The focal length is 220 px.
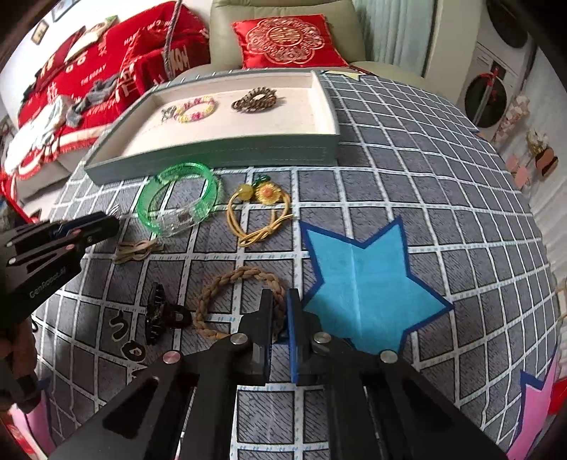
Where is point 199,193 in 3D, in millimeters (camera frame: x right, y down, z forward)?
(-69, -43, 180)

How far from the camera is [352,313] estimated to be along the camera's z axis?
0.416 feet

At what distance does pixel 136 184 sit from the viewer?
0.20 m

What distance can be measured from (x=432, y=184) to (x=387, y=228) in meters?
0.09

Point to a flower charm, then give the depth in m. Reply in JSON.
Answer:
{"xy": [262, 216], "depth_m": 0.166}

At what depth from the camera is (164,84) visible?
0.38 metres

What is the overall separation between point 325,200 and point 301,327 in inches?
4.59

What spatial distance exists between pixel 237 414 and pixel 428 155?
1.026 ft

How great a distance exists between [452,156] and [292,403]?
0.32 meters

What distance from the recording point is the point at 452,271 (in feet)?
0.44

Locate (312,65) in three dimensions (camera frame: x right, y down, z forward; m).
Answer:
(0.127, -0.656, 0.606)

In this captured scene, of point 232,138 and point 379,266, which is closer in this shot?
point 379,266

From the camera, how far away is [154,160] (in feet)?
0.58

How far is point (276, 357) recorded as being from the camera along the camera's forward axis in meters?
0.12

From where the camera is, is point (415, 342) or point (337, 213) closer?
point (415, 342)

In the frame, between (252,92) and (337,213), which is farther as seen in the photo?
(252,92)

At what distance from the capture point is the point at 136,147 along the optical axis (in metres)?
0.23

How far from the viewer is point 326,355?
66 mm

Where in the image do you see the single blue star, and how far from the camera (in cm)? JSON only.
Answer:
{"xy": [364, 282], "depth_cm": 13.6}
